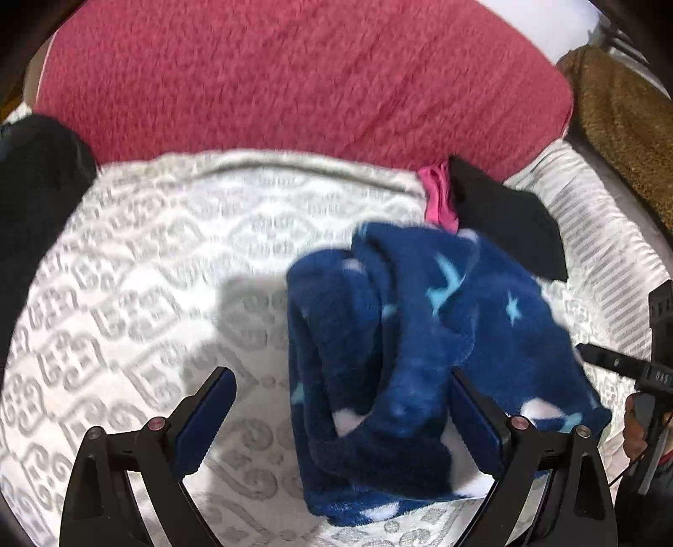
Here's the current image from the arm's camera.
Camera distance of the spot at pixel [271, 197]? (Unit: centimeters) 32.4 cm, roughly.
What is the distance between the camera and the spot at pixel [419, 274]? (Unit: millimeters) It's 136 mm away.
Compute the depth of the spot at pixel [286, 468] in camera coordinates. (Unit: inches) It's 5.8 in away.
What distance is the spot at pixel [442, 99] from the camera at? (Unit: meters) Maybe 0.343 m.
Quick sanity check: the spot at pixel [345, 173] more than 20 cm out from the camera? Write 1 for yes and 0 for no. 1
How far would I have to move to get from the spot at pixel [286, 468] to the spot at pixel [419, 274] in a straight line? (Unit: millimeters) Straight line: 156 mm.
